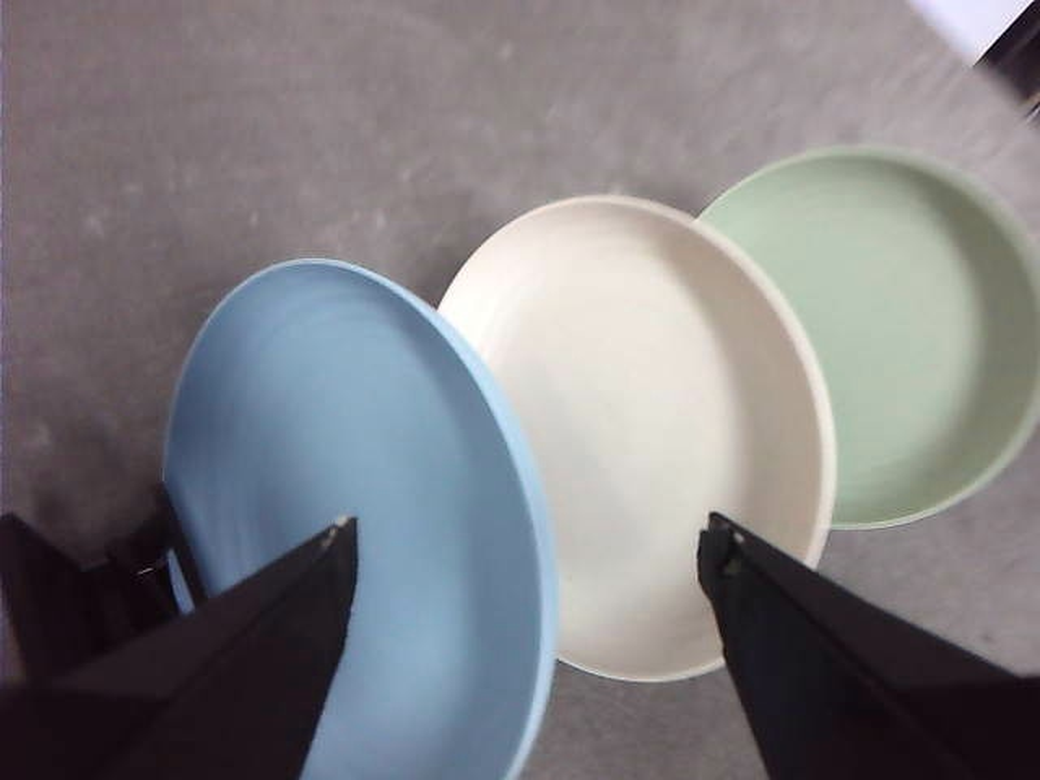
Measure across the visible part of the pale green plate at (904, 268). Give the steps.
Physical size ≈ 18.3 cm
Edges: (832, 150), (977, 487)
Size in the image = sqrt((977 - 832)^2 + (487 - 150)^2) = 367 px
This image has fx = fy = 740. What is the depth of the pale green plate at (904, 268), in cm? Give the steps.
Distance = focal length * physical size / size in the image = 740 * 18.3 / 367 = 36.9 cm
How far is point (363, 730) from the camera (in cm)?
27.6
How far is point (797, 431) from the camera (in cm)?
26.4
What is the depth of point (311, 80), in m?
0.502
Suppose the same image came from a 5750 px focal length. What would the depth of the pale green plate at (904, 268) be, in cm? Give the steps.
Distance = focal length * physical size / size in the image = 5750 * 18.3 / 367 = 286.7 cm
